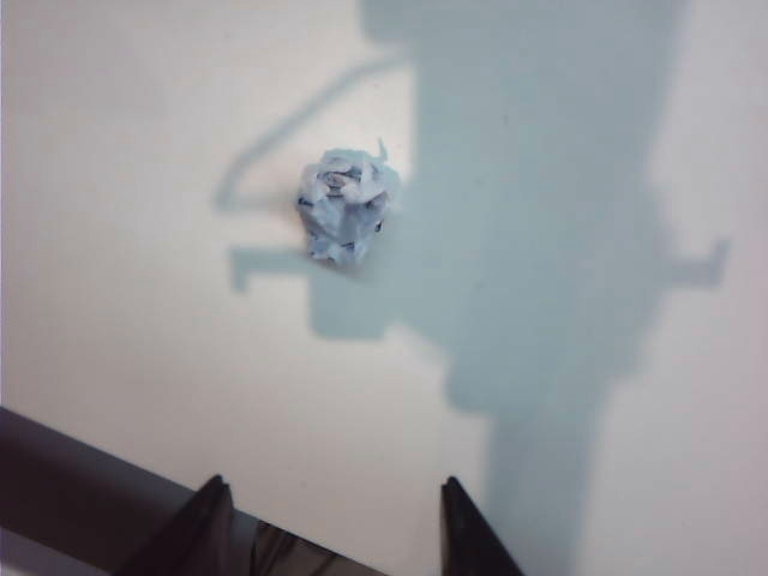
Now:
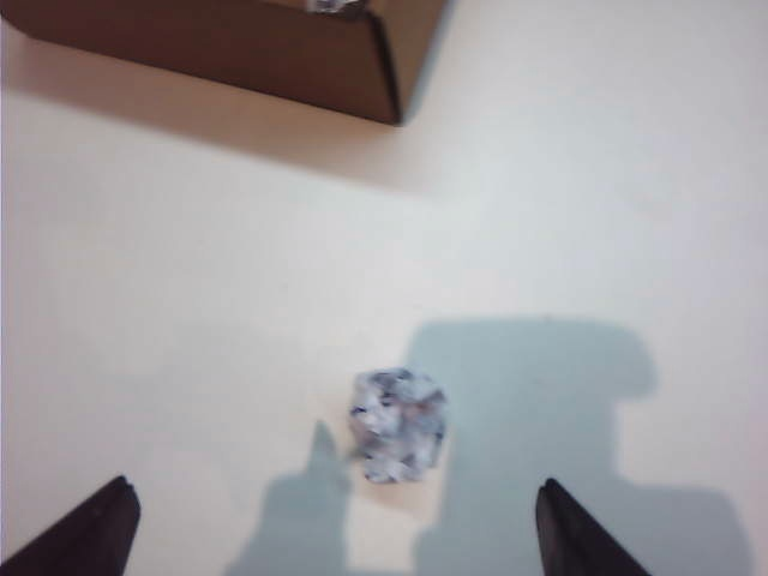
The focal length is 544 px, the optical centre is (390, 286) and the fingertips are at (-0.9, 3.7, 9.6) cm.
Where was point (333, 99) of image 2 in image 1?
out of view
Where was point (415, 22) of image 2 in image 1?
out of view
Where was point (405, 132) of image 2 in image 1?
out of view
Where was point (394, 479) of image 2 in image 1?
[333, 259]
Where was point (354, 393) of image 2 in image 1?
[302, 183]
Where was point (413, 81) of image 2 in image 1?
out of view
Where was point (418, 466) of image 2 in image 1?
[356, 252]
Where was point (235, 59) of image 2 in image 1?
out of view
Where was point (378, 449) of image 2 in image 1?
[322, 233]
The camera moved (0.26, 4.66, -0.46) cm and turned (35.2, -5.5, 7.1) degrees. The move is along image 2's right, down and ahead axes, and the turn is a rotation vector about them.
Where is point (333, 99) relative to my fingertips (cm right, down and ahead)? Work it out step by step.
Same point in image 1: out of view, so can't triangulate
Depth ~ 22.7 cm
Right of the camera = (x - centre x) * depth / focal length = (333 - 390) * 22.7 / 544 = -2.4 cm
Down from the camera = (y - centre y) * depth / focal length = (99 - 286) * 22.7 / 544 = -7.8 cm
From the fingertips = (right, down, depth) - fingertips = (-2.4, -7.8, 22.7) - (-0.9, 3.7, 9.6) = (-1.5, -11.5, 13.1) cm
Between the fingers? no
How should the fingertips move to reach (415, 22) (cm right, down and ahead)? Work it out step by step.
Same point in image 1: out of view, so can't triangulate
Depth ~ 20.3 cm
Right of the camera = (x - centre x) * depth / focal length = (415 - 390) * 20.3 / 544 = 0.9 cm
Down from the camera = (y - centre y) * depth / focal length = (22 - 286) * 20.3 / 544 = -9.9 cm
From the fingertips = (right, down, depth) - fingertips = (0.9, -9.9, 20.3) - (-0.9, 3.7, 9.6) = (1.8, -13.6, 10.7) cm
Between the fingers? no
